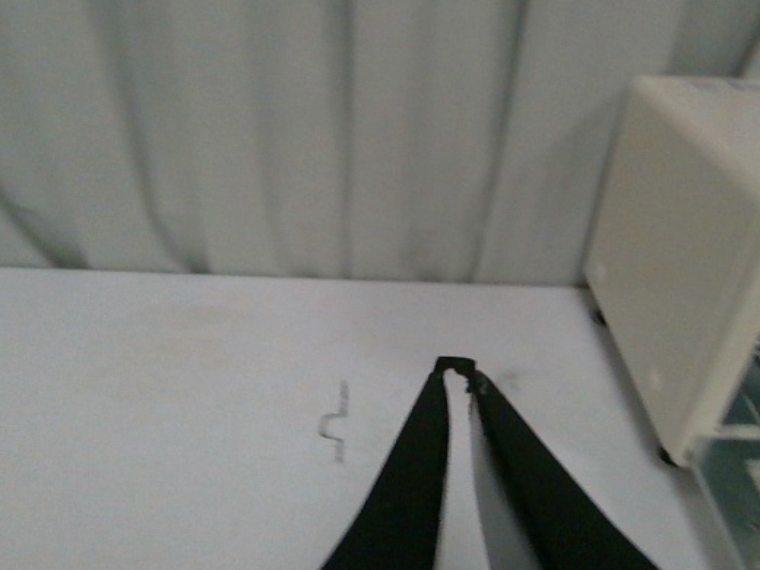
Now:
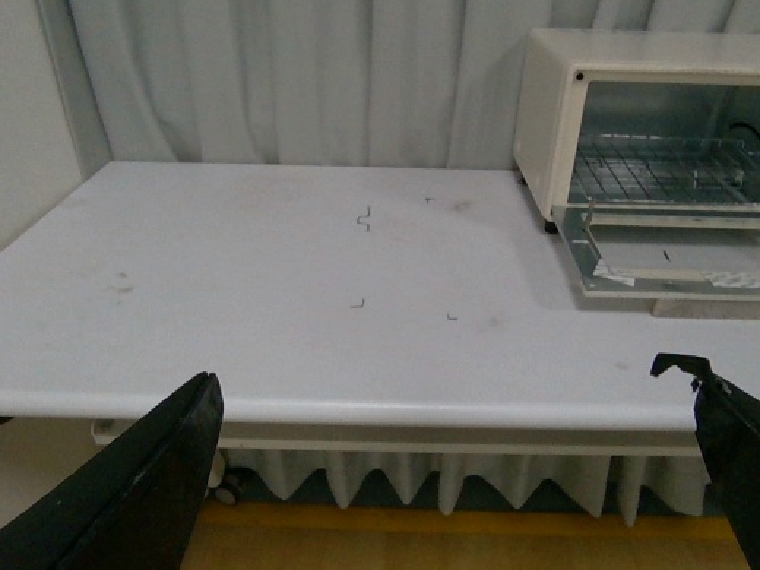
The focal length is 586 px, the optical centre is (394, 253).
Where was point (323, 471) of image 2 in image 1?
hidden
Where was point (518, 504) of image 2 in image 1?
hidden
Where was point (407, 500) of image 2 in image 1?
hidden
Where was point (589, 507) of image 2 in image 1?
hidden
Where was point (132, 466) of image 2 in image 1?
on the gripper
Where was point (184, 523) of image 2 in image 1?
on the gripper
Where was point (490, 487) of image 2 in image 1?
hidden
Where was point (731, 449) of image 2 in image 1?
on the gripper
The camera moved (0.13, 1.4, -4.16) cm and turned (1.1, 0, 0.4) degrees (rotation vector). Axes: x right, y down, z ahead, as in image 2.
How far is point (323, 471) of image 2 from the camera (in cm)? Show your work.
Match in image 1: hidden, so can't triangulate
Depth by eye ≈ 101.6 cm
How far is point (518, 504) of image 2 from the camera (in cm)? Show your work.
Match in image 1: hidden, so can't triangulate
Depth by eye ≈ 97.3 cm
